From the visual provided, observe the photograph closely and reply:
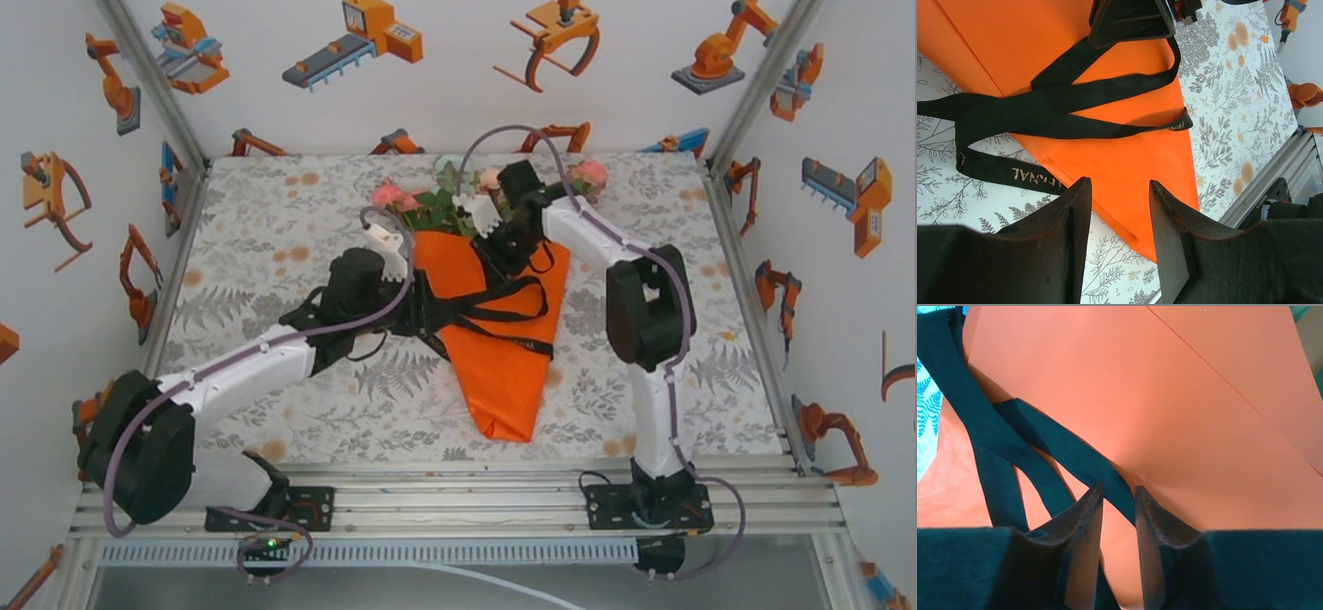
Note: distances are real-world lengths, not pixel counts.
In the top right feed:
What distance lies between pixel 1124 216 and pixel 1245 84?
382 mm

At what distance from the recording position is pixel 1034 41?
0.680 feet

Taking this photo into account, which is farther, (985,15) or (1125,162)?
(1125,162)

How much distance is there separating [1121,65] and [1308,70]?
0.55 meters

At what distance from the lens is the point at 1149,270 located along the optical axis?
0.32 metres

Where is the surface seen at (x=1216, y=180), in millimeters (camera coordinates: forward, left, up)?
(405, -162, -45)

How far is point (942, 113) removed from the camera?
18.2 cm

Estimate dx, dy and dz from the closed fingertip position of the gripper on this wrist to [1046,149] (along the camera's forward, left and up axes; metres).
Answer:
(0.062, 0.062, 0.021)

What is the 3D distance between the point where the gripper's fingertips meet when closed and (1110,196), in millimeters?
94

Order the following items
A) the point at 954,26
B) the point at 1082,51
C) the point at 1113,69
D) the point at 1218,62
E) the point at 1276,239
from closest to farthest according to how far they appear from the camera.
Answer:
the point at 1276,239, the point at 954,26, the point at 1082,51, the point at 1113,69, the point at 1218,62

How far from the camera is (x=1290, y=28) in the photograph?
57.0 cm

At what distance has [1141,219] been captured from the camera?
0.835ft

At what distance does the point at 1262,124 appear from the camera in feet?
1.63

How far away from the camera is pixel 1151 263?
32.2cm

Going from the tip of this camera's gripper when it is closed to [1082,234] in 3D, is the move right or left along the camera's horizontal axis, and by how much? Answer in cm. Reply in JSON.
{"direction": "left", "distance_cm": 1.8}

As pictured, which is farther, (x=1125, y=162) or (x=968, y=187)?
(x=1125, y=162)

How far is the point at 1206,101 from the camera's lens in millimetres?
402

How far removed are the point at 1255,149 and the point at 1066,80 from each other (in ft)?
1.32

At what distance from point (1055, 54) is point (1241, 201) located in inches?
15.55

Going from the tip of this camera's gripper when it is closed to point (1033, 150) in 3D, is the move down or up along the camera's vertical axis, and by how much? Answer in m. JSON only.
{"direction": "up", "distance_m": 0.020}

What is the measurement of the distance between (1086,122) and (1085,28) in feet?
0.32

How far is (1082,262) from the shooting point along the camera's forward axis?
117 mm

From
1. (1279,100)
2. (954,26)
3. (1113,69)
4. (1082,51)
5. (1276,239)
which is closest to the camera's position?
(1276,239)

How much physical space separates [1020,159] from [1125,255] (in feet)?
0.55

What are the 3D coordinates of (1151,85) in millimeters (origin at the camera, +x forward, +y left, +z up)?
(285, -40, 77)

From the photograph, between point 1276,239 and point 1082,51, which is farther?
point 1082,51

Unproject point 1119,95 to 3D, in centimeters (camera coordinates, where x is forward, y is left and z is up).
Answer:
(26.3, -0.2, 6.1)
